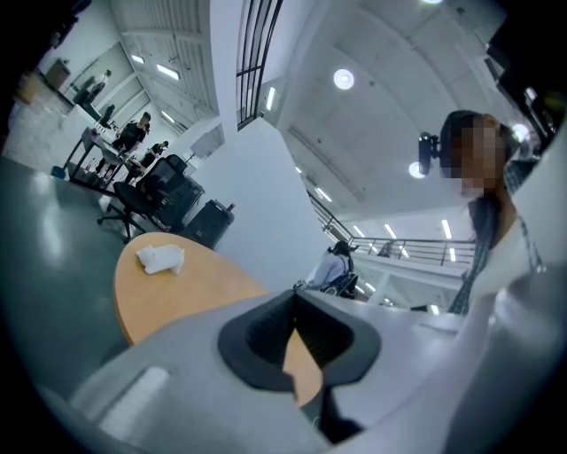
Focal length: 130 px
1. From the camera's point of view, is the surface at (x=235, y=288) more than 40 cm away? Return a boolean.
True
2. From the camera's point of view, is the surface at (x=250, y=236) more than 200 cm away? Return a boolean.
True
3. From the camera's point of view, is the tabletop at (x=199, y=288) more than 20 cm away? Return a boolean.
True
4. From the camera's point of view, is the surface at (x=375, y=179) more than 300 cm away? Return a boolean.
True
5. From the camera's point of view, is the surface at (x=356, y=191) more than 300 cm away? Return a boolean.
True
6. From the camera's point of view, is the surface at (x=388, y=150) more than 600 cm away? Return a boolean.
False
